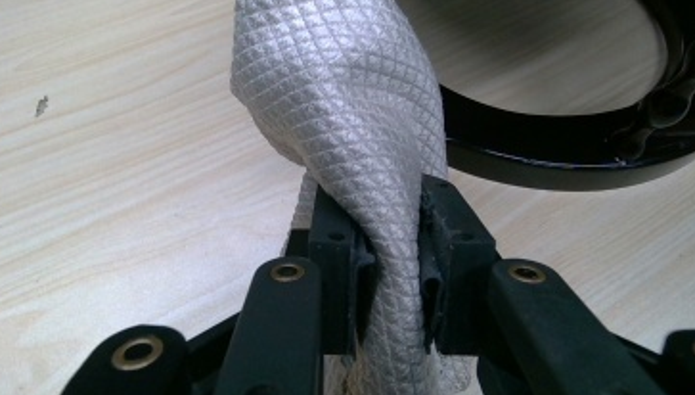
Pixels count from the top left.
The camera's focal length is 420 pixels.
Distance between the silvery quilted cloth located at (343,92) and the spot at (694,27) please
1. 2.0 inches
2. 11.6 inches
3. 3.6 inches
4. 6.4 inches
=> 2
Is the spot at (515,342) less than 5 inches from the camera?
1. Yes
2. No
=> 1
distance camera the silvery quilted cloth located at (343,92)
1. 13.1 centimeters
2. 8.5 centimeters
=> 2
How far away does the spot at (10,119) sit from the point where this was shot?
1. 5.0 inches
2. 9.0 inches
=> 2
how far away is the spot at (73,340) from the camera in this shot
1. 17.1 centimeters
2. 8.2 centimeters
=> 1
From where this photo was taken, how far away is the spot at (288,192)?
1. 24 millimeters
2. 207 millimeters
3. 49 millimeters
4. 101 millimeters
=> 2
